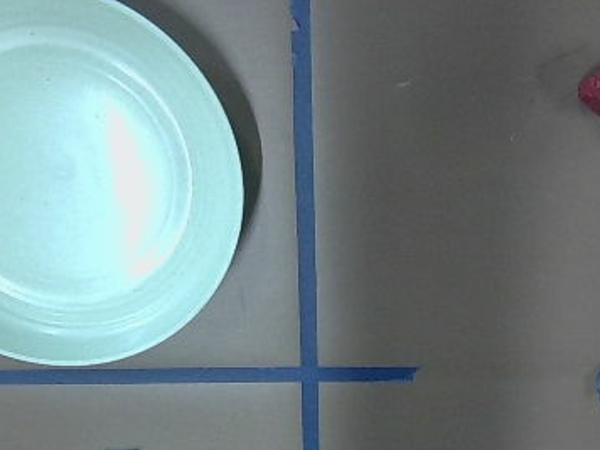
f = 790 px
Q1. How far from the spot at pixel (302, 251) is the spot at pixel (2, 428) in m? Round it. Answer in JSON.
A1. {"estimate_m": 0.22}

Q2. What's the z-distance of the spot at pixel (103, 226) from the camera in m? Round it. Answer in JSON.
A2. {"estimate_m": 0.43}

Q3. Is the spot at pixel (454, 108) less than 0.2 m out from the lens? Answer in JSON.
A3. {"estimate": false}

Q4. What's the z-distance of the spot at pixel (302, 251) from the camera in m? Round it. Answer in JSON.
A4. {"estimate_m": 0.43}

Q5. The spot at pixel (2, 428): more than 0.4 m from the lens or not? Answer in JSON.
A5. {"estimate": true}

